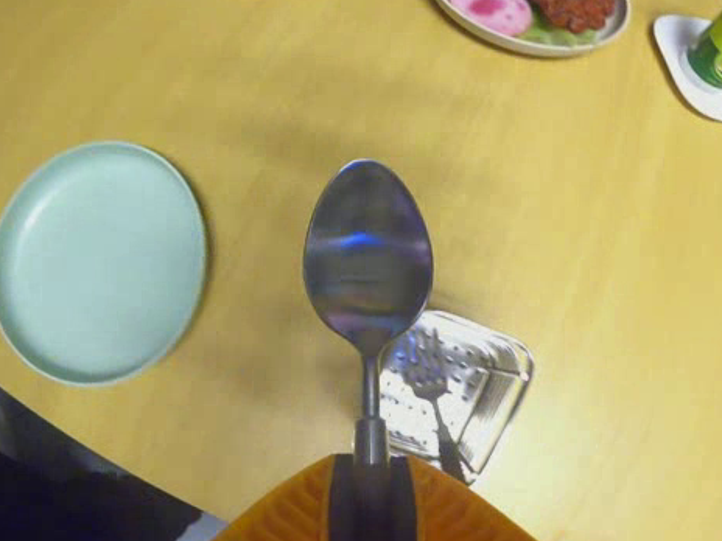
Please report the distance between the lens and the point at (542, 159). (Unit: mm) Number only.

379

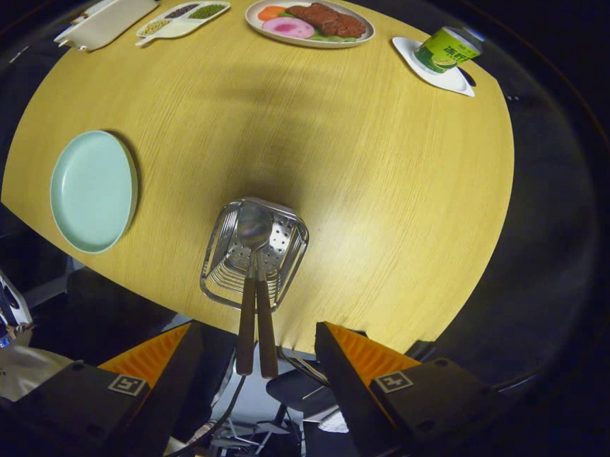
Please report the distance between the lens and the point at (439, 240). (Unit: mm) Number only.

302

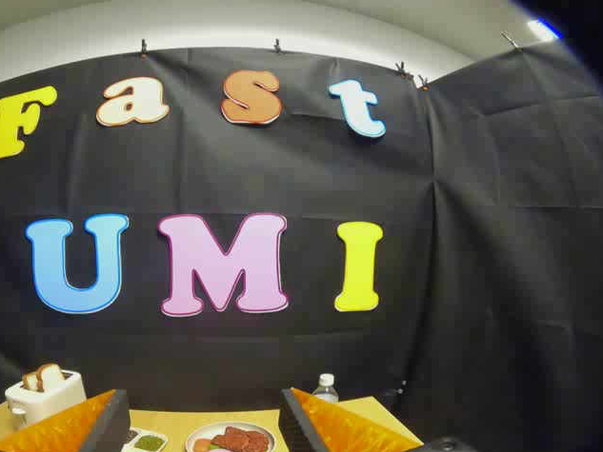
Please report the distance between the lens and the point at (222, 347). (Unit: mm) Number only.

772

